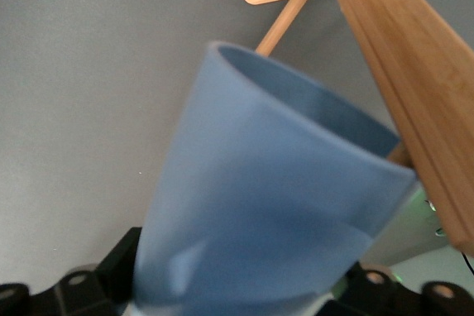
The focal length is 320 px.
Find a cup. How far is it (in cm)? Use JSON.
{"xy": [278, 189], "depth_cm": 8.3}
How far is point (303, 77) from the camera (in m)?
0.15
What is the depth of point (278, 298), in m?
0.10
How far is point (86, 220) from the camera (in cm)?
69.6
